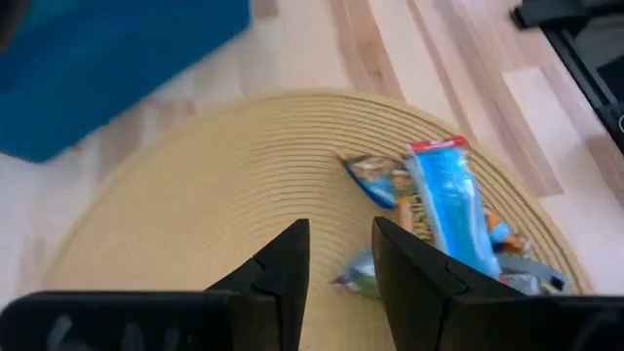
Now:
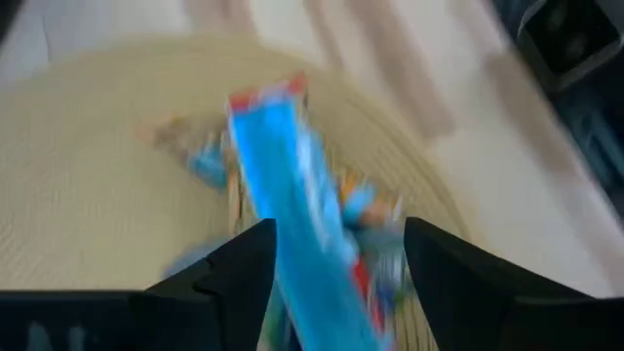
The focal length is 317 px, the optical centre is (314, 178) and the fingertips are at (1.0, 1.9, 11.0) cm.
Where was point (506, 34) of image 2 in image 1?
[600, 122]
